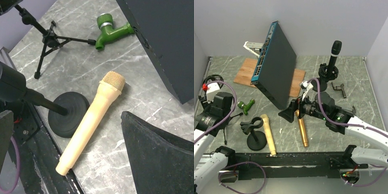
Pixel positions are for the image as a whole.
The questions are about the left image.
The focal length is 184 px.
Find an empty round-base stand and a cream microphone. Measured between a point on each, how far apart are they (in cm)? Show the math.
Empty round-base stand: at (68, 113), depth ≈ 41.8 cm
Cream microphone: at (90, 120), depth ≈ 36.6 cm
Difference in the image plane ≈ 4.6 cm
Depth difference = 41.8 - 36.6 = 5.2 cm
Straight-line distance = sqrt(difference in the image plane^2 + depth difference^2) = sqrt(4.6^2 + 5.2^2) = 6.9 cm
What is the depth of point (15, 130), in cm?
49.7
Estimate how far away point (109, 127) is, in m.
0.375
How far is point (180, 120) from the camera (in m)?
0.314
